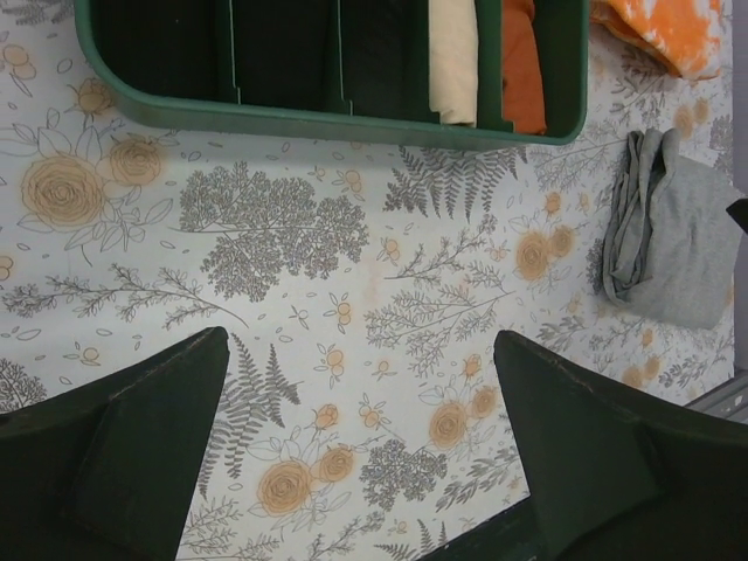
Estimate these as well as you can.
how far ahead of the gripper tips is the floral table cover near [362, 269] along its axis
14.6 centimeters.

